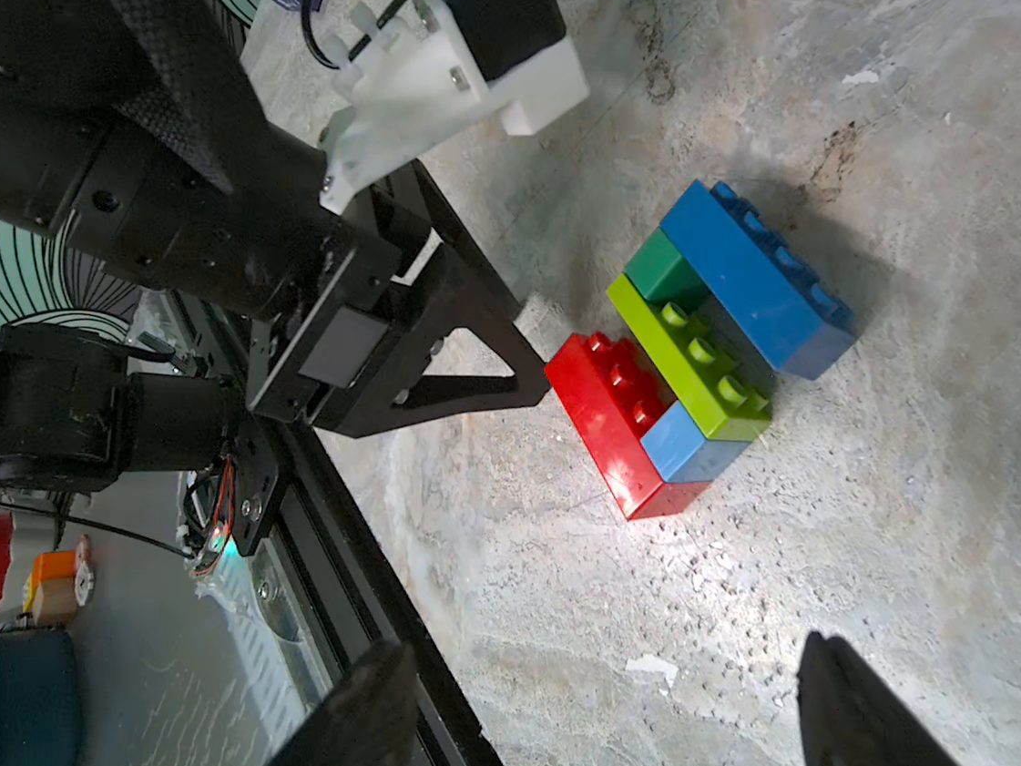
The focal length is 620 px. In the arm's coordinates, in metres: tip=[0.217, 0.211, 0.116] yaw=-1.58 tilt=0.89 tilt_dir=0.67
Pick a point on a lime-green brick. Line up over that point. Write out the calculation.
Lime-green brick: at (725, 405)
Where the gripper would land: (828, 568)
Offset right in the image: about -0.019 m
Offset up in the image: about 0.044 m
Image right, in the arm's axes = (cos(yaw), sin(yaw)) = (cos(-1.58), sin(-1.58)) = (-0.009, -1.000)
Image up, in the arm's axes = (-sin(yaw), cos(yaw)) = (1.000, -0.009)
Move = offset right * image right + offset up * image up = -0.019 * (-0.009, -1.000) + 0.044 * (1.000, -0.009) = (0.044, 0.019) m
Goal = tip + move = (0.217, 0.211) + (0.044, 0.019) = (0.261, 0.230) m
Length of the move = sqrt(0.044^2 + 0.019^2) = 0.048 m
Already lined up (within 0.02 m)? 0.048 >= 0.02, so no
